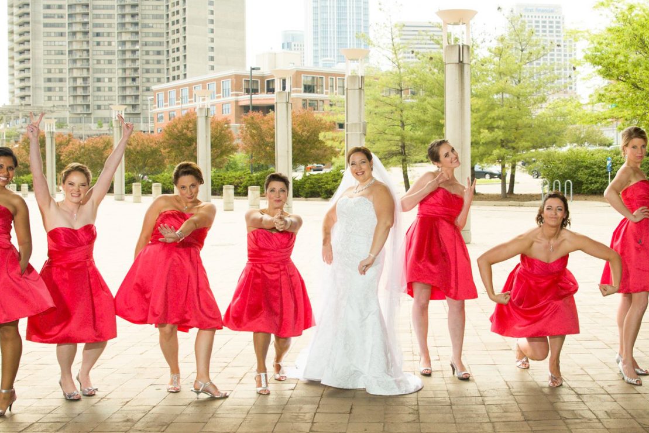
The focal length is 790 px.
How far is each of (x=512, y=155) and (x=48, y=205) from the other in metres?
31.6

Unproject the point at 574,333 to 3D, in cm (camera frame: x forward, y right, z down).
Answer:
(580, 184, 86)

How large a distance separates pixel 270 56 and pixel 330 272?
73.0 feet

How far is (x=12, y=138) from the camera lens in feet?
253

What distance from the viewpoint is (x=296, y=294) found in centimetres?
587

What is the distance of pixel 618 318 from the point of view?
620 cm

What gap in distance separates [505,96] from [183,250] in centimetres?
3236

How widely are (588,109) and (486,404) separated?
29.7m

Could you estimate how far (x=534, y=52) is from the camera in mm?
36517

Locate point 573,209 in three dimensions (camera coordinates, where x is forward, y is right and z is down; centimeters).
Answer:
(2752, 873, -24)

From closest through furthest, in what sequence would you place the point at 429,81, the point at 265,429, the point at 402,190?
1. the point at 265,429
2. the point at 429,81
3. the point at 402,190

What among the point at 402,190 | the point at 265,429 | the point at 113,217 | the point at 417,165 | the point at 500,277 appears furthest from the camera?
the point at 417,165

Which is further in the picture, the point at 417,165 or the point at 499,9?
the point at 417,165

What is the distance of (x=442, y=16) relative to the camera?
50.6ft

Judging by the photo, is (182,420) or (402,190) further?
(402,190)

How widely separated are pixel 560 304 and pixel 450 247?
3.26 ft

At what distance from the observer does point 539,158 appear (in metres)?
35.5

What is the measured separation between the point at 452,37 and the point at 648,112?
13.8 m

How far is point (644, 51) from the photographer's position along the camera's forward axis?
26.5 metres

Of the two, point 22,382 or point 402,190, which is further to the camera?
point 402,190

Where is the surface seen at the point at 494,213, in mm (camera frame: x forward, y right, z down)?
(27366, 5916, -93)

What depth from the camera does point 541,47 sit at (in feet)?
120

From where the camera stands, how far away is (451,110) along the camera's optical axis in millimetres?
15022
